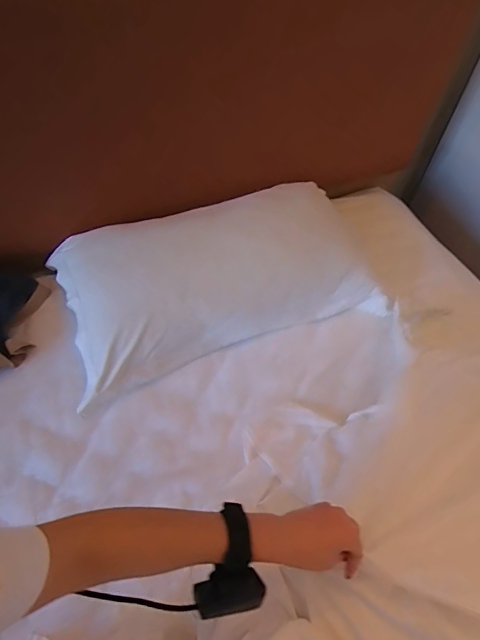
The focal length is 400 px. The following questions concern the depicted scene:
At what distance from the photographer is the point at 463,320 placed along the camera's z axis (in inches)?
36.50

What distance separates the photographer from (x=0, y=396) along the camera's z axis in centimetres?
78.4

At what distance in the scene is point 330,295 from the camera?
3.054 feet

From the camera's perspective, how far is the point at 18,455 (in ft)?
2.43

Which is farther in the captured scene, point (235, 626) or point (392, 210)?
point (392, 210)

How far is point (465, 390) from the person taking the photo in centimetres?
64.2

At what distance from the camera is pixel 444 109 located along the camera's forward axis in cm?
132.1

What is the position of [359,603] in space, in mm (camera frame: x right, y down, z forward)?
(142, 336, 470)

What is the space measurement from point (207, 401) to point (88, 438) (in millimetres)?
244

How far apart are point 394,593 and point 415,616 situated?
0.03 m

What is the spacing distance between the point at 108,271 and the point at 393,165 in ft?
3.45

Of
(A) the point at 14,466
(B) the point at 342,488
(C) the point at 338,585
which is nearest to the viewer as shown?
(C) the point at 338,585

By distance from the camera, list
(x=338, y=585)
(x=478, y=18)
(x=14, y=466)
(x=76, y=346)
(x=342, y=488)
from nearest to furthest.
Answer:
1. (x=338, y=585)
2. (x=342, y=488)
3. (x=14, y=466)
4. (x=76, y=346)
5. (x=478, y=18)

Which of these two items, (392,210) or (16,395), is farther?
(392,210)

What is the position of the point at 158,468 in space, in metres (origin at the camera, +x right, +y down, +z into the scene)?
(-0.159, 0.290, 0.774)

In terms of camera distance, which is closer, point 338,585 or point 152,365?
point 338,585

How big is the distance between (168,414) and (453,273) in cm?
85.4

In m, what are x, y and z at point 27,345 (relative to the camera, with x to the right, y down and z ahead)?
(-0.461, 0.056, 0.862)

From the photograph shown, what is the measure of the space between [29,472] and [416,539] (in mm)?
658

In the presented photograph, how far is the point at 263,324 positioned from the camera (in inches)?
36.29

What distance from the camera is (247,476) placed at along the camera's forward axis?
750mm

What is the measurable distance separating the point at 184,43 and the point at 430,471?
0.73 meters

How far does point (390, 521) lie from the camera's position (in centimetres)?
51.5
